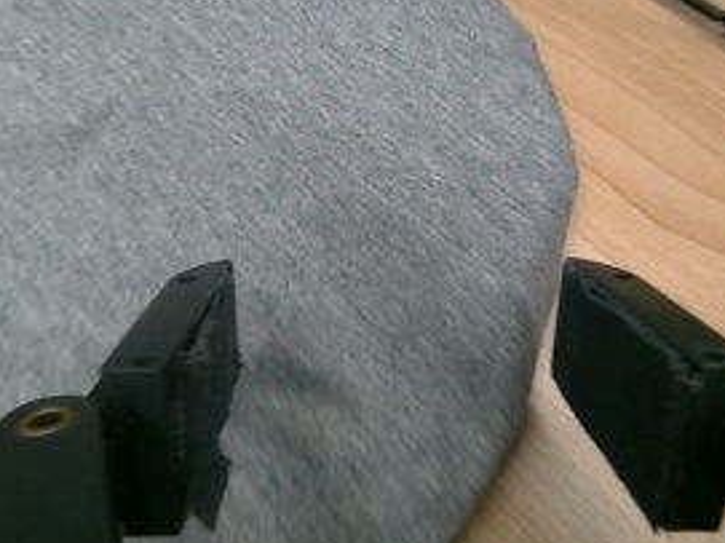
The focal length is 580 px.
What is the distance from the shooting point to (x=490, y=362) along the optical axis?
4.46 inches

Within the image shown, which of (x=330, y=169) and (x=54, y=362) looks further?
(x=330, y=169)

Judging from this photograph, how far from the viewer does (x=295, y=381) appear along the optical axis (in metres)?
0.096

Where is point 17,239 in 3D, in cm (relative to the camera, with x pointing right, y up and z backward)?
(-7.7, 0.7, -12.6)

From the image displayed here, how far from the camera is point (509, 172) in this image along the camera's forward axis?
129 mm

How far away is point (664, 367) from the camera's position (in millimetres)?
70

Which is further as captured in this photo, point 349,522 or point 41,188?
point 41,188

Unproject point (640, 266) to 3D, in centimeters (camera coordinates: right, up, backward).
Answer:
(6.0, 0.1, -12.8)

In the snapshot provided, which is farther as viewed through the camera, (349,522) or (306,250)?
(306,250)

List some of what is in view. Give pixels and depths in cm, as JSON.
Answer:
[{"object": "cloth", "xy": [113, 140], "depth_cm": 13.8}]

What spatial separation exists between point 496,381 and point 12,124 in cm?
12.8

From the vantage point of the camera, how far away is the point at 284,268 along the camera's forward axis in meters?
0.109

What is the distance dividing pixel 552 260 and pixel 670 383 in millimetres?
44

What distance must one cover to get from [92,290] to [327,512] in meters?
0.067

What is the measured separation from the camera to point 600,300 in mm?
85

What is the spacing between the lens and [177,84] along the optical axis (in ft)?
0.475

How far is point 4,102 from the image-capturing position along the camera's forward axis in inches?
5.58

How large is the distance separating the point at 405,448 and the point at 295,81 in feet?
0.311
